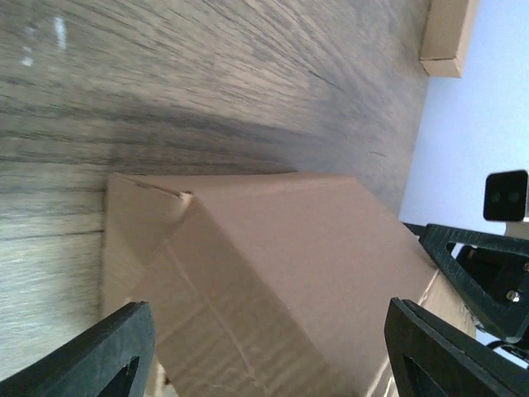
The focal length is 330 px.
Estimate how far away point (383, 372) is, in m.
0.109
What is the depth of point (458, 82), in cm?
60.9
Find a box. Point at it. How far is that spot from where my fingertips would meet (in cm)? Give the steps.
Where the fingertips would meet: pixel (269, 319), depth ≈ 9.5 cm
Box: pixel (269, 276), depth ≈ 11.8 cm
Forward = object depth - fingertip depth = 11.8 - 9.5 = 2.3 cm
Right of the fingertips ≈ 0.0 cm
Down from the fingertips ≈ -0.7 cm
Straight-line distance = √(forward² + right² + down²) = √(2.3² + 0.0² + (-0.7)²) = 2.4 cm
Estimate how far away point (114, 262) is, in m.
0.155
